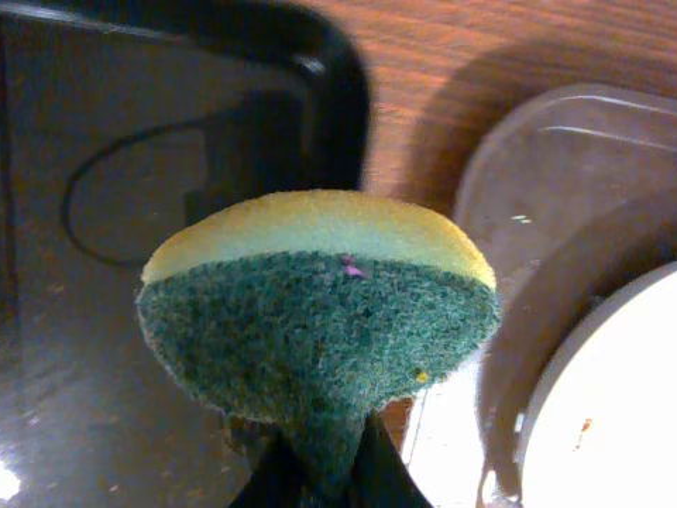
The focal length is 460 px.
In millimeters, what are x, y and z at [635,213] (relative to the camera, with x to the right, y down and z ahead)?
(129, -17, 199)

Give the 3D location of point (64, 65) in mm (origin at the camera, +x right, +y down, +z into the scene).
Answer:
(-90, -62, 148)

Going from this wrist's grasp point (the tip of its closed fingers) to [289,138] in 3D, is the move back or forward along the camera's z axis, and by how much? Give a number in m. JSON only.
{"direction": "forward", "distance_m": 0.070}

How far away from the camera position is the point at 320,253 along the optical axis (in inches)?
2.70

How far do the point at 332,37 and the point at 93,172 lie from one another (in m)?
0.093

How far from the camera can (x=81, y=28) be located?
0.480ft

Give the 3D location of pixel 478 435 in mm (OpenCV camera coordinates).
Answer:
(66, 85, 215)

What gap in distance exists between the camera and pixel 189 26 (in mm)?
145

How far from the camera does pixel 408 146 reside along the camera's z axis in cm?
17.6

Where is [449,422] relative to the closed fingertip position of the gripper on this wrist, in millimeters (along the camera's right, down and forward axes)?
(53, 44, 115)

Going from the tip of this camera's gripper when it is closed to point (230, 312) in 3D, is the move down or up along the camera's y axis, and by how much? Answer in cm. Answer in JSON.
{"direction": "up", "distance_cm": 2.5}

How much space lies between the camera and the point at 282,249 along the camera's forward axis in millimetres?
69

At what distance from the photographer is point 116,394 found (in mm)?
179

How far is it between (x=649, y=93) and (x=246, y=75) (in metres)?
0.163

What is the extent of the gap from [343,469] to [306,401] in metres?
0.013

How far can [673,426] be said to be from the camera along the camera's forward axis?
232mm

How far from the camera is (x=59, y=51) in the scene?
14.7 cm

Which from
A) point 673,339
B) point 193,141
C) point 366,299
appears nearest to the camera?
point 366,299

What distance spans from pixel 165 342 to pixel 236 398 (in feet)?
0.051

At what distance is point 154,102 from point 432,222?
11.8 centimetres

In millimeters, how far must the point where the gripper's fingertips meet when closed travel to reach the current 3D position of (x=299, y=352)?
30

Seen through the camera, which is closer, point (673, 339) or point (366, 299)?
point (366, 299)

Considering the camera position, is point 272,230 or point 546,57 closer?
point 272,230

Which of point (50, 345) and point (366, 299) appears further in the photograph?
point (50, 345)

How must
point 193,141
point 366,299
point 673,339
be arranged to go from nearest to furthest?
point 366,299 → point 193,141 → point 673,339

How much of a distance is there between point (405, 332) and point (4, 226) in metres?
0.153

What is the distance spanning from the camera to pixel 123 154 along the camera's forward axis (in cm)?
15.8
